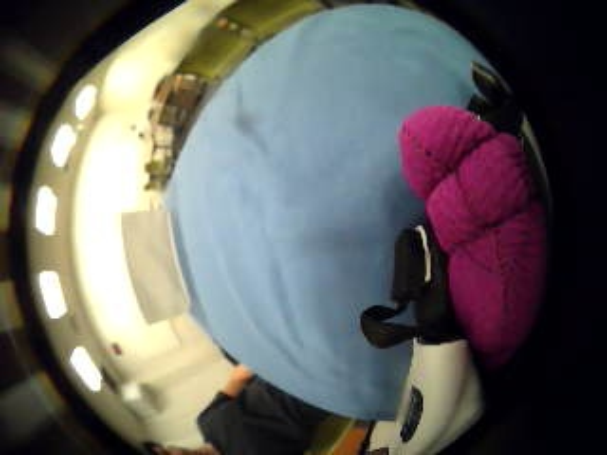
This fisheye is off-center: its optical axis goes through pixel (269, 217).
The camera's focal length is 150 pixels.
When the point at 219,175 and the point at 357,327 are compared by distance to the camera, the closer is the point at 357,327.
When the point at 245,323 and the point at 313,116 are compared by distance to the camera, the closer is the point at 313,116.
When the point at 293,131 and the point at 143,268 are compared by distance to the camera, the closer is the point at 293,131.
